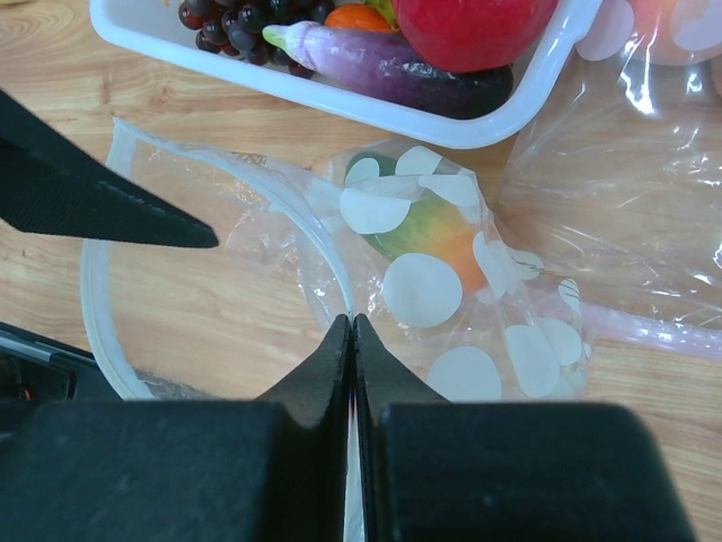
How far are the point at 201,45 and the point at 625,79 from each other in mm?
314

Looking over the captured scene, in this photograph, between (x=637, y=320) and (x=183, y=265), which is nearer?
(x=637, y=320)

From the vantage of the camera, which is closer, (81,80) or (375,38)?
(375,38)

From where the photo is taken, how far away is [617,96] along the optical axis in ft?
0.882

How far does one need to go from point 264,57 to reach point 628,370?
332mm

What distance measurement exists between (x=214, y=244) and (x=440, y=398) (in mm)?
114

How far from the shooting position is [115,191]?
139mm

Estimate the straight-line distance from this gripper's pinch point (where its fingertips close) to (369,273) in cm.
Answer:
2.2

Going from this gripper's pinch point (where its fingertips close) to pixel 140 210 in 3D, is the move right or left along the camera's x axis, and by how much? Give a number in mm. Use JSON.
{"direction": "left", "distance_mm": 72}

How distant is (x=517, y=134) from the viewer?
0.968ft

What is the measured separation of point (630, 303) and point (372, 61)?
0.213 m

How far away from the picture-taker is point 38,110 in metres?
0.529

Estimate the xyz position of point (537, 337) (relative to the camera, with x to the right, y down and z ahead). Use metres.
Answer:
(0.076, 0.028, 0.182)

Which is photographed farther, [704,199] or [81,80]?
[81,80]

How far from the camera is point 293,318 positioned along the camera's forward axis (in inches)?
14.21

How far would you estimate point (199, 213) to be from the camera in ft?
1.323

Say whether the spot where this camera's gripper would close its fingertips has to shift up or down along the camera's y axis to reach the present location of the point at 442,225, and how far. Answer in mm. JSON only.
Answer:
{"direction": "up", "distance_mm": 37}

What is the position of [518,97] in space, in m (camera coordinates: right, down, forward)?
(0.074, -0.078, 0.197)

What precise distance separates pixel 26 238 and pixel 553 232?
58.0cm

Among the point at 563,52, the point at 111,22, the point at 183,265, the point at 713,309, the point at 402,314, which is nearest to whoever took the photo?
the point at 402,314

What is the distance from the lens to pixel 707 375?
0.805 feet

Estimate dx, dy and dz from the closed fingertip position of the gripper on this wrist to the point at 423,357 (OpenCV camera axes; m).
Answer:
(0.025, 0.012, 0.009)

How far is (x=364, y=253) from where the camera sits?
16.3 centimetres

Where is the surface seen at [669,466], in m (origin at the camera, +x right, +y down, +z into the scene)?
(0.182, 0.115, 0.251)

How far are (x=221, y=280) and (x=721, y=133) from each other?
1.223 feet

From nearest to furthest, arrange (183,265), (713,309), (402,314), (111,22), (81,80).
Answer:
(402,314) → (713,309) → (111,22) → (183,265) → (81,80)

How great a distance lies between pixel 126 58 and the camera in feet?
1.538
